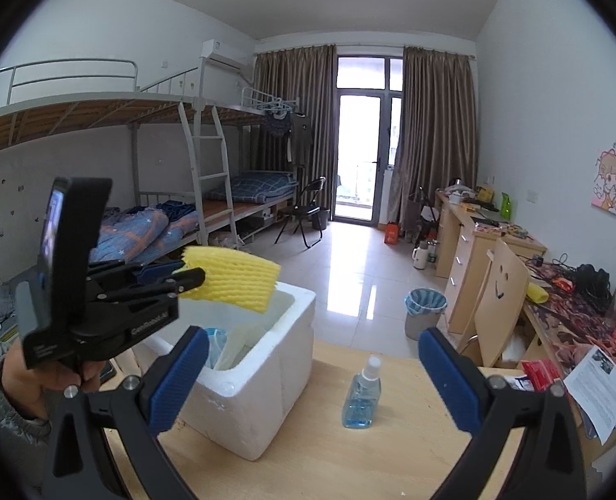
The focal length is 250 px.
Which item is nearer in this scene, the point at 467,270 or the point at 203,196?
the point at 467,270

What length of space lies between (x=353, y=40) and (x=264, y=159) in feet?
7.741

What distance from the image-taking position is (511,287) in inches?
24.25

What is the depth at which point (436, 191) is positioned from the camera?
112.16 inches

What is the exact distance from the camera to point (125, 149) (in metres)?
1.868

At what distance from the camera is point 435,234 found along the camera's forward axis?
2599 mm

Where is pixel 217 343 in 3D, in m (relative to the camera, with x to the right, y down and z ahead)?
(-0.118, 0.120, 0.298)

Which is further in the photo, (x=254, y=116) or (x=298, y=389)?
(x=254, y=116)

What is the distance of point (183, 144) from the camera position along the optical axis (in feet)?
8.546

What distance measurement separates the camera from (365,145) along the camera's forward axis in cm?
336.0

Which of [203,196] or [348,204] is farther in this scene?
[348,204]

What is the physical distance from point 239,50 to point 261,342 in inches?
166.32

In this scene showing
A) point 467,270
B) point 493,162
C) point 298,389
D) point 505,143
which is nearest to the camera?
point 298,389

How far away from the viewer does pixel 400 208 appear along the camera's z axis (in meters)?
3.259

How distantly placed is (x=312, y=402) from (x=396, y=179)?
3.329 meters

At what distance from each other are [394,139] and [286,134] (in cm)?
150.0

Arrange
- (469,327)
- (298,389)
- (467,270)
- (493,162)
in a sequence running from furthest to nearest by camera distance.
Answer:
(493,162) → (467,270) → (469,327) → (298,389)

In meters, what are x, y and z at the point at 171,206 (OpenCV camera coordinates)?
(-1.061, -0.340, 1.743)

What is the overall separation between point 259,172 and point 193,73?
70.14 inches

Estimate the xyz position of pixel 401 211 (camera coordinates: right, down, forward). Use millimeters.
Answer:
(1260, -520, 3212)

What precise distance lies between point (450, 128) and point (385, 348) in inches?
113.46

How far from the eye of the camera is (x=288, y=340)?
0.243 m

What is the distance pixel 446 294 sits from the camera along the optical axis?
66.21 inches
